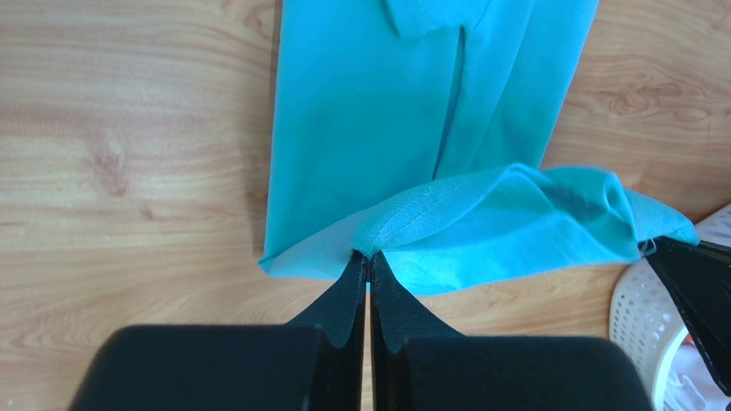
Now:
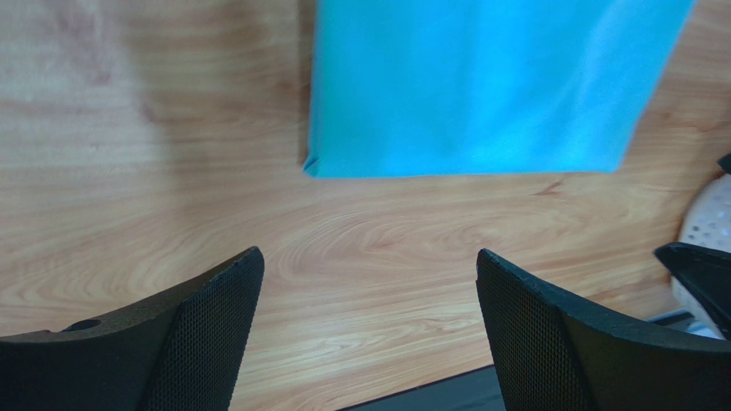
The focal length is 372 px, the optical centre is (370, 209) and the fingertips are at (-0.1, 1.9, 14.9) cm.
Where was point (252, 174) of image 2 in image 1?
[221, 255]
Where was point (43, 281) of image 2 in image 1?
[56, 330]
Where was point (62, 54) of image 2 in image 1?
[95, 178]
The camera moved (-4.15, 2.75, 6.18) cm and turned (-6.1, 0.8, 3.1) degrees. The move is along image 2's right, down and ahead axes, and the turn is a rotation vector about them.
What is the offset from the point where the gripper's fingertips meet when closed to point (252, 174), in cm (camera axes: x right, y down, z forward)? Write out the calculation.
Match in image 1: (221, 255)
Lens distortion: small
Corrected for the turn = (221, 255) rotated by (6.1, -0.8, -3.1) degrees = (218, 223)
Disparity in y = 223 - 174 = 49 px
Pixels from centre = 223 - 209 = 14 px
Depth = (focal length * move down - pixels from centre * move ahead) / disparity = (372 * 2.75 - 14 * 6.18) / 49 = (1023 - 86.52) / 49 = 936.48 / 49 = 19.1 cm
Right of the camera = (x - centre x) * depth / focal length = (252 - 370) * 19.1 / 372 = -6.1 cm
Down from the camera = (y - centre y) * depth / focal length = (174 - 209) * 19.1 / 372 = -1.8 cm
From the fingertips = (right, down, depth) - fingertips = (-6.1, -1.8, 19.1) - (-0.1, 1.9, 14.9) = (-6.0, -3.7, 4.2) cm
Between the fingers? no
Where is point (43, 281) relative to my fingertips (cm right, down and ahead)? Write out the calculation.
Match in image 1: (56, 330)
Lens distortion: small, but the point shifts too little to triangulate reliably
Estimated depth ≈ 17.4 cm
Right of the camera ≈ -15.5 cm
Down from the camera ≈ 3.5 cm
From the fingertips = (right, down, depth) - fingertips = (-15.5, 3.5, 17.4) - (-0.1, 1.9, 14.9) = (-15.4, 1.6, 2.5) cm
Between the fingers? no
